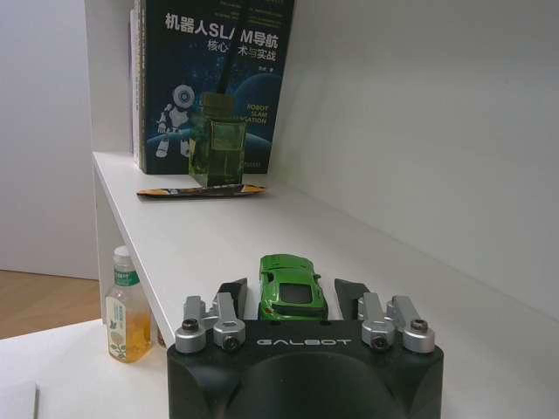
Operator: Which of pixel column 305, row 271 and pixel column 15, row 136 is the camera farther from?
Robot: pixel column 15, row 136
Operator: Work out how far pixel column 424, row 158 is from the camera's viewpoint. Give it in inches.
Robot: 12.2 inches
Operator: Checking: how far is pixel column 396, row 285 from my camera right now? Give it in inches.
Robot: 10.0 inches
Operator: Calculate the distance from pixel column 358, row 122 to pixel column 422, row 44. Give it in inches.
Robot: 3.9 inches
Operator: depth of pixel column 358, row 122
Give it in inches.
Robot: 14.9 inches
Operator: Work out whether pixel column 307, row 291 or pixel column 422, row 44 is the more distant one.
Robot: pixel column 422, row 44
